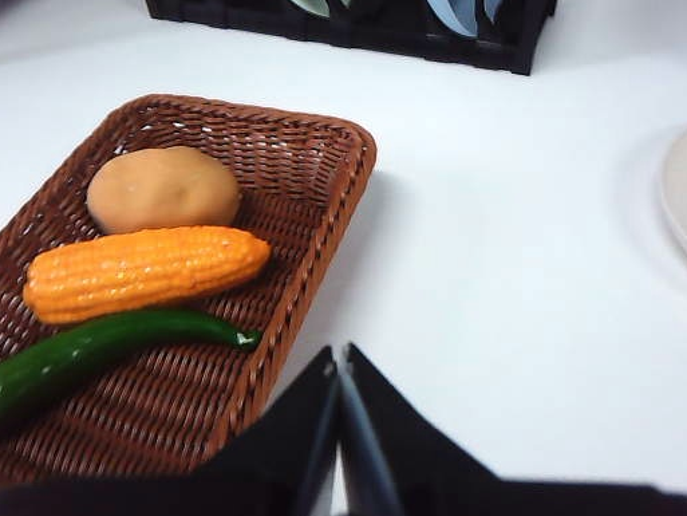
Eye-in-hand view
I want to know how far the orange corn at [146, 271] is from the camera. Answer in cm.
34.0 cm or so.
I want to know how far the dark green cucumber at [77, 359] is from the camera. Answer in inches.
Maybe 12.7 in.
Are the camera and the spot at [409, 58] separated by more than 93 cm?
No.
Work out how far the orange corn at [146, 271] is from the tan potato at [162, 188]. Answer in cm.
Straight line: 5.2 cm.
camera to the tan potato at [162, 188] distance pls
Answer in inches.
Looks like 14.1 in.
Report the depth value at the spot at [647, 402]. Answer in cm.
32.9 cm from the camera.
